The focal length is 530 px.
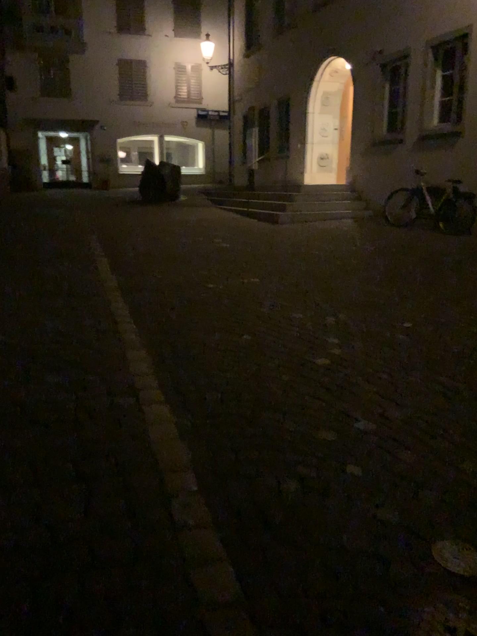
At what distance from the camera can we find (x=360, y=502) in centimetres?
212

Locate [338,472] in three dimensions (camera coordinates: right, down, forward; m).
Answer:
(0.44, 0.70, 2.32)

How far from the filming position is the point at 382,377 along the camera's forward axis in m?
3.29

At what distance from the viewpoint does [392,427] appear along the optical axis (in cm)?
269

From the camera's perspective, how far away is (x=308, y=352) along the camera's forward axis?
144 inches

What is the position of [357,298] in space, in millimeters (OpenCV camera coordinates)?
(1131, -121, 4980)

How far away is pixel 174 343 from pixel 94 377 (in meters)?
0.80

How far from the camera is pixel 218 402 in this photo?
2.95m

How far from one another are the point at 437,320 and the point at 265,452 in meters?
2.52

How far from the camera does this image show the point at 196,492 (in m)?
2.17

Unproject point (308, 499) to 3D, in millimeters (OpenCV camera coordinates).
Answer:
(284, 757, 2129)

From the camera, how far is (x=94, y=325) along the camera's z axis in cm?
413

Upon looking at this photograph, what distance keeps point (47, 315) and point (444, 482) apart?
128 inches

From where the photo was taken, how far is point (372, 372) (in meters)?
3.36

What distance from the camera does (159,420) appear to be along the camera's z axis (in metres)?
2.71
